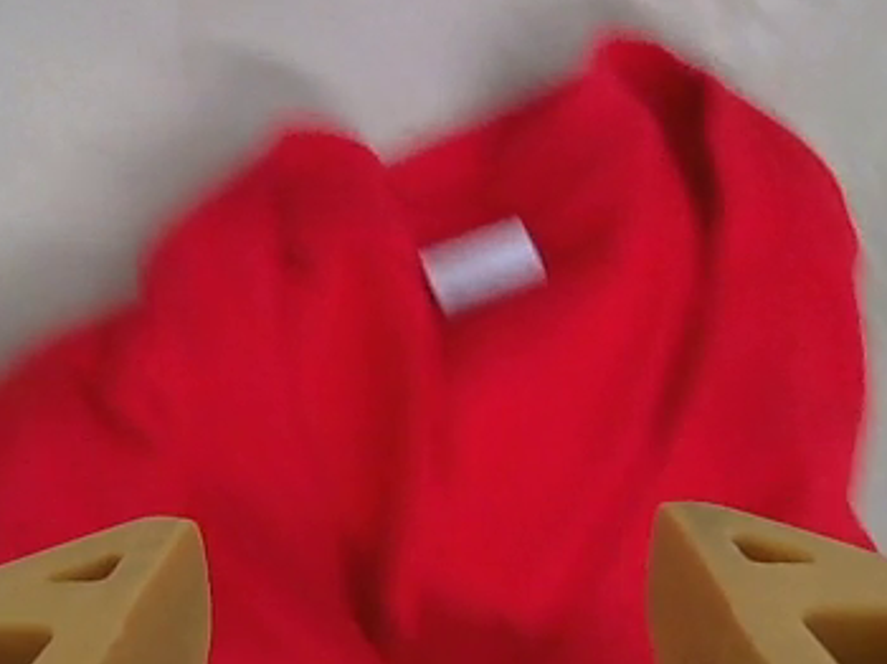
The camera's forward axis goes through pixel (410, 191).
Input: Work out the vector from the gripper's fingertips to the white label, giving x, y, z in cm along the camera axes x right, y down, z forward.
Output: (1.7, -1.8, 13.6)
